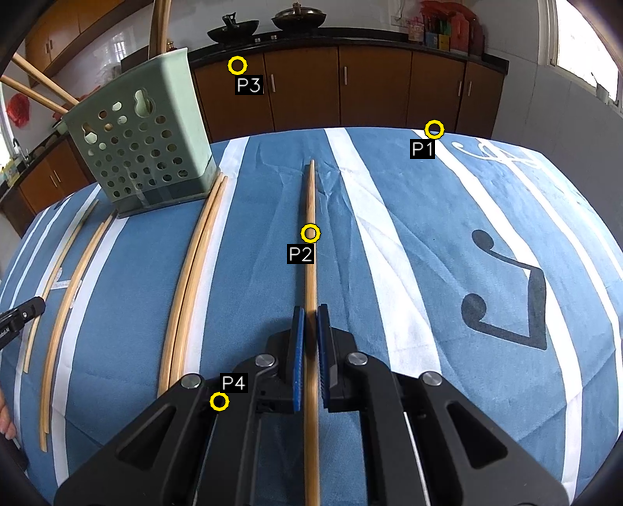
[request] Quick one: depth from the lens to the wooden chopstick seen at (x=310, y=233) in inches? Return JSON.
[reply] {"result_in": 7}
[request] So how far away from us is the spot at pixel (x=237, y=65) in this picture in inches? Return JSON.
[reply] {"result_in": 36}
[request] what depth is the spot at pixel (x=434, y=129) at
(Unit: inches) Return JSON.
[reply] {"result_in": 50}
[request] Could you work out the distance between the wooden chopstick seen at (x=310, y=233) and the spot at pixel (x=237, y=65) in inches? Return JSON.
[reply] {"result_in": 50}
